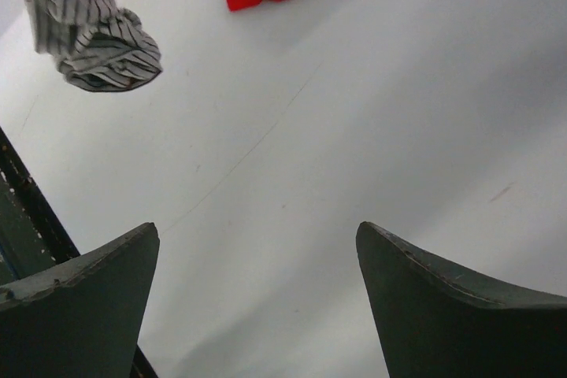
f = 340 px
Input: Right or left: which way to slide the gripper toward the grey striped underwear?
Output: left
